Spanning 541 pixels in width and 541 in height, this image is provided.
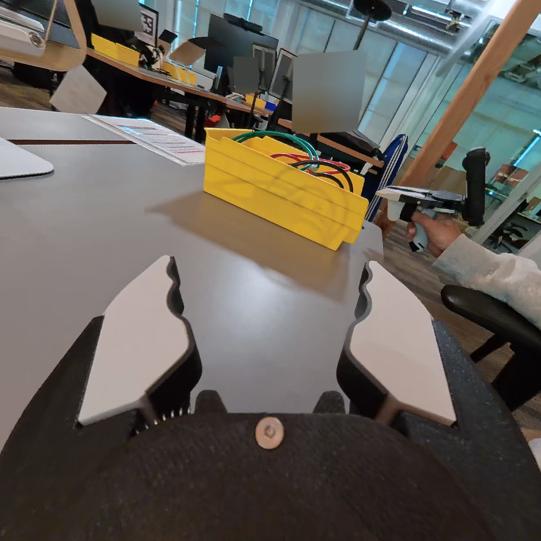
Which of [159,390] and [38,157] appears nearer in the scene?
[159,390]

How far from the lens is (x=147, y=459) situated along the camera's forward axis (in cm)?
4.7

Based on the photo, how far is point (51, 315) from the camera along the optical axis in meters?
0.17

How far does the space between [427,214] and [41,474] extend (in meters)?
0.56

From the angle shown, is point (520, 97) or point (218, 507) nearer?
point (218, 507)

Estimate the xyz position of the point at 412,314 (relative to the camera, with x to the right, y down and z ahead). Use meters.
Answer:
(0.050, 0.016, 0.084)

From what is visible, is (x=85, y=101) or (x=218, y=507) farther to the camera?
(x=85, y=101)

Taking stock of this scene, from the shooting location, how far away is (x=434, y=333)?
7.6 cm

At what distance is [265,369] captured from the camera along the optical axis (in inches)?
7.71

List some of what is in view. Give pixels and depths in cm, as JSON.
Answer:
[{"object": "grey table", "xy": [112, 232], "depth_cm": 27.0}, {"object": "grey sleeve", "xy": [506, 281], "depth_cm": 36.1}, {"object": "printed sheet", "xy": [155, 139], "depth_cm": 59.6}]

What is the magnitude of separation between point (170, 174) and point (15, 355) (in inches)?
15.28

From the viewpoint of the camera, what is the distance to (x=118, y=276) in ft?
0.73

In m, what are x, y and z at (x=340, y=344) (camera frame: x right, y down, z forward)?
(0.073, 0.076, 0.244)

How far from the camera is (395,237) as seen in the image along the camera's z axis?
3.17m

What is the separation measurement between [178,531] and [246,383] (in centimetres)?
14.9

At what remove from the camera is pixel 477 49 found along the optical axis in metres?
3.63

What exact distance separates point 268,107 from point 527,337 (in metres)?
4.12

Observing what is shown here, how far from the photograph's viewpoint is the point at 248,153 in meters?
0.37
